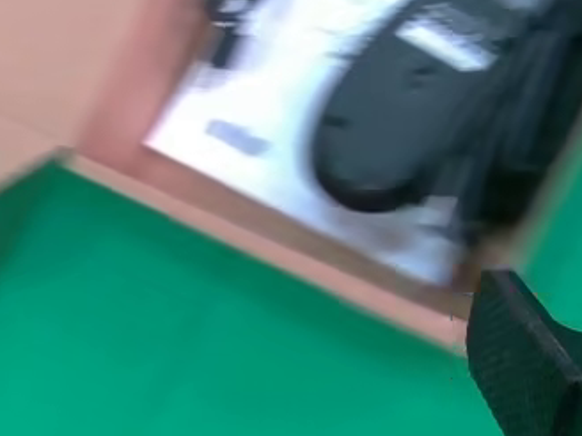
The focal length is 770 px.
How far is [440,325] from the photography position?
26.2 centimetres

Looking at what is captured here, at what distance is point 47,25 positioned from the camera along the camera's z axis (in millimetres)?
327

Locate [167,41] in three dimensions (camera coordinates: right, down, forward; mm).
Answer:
(-55, -78, 340)

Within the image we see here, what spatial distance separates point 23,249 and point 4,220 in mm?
19

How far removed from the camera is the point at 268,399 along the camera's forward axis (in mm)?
309

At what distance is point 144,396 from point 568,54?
21.1 centimetres

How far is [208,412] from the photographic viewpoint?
314 millimetres

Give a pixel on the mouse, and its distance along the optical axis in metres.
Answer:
[398,112], 0.295 metres

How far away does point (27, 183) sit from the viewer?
36.2 centimetres

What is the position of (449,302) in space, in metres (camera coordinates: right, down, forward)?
(0.058, 0.032, 0.298)

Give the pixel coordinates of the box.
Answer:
(284, 238)

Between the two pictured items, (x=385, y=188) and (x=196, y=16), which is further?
(x=196, y=16)

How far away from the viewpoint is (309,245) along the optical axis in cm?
31.6

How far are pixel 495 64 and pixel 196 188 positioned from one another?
5.11 inches

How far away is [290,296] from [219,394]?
0.163 feet

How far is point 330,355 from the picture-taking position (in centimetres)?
30.8

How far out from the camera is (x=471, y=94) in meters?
0.296
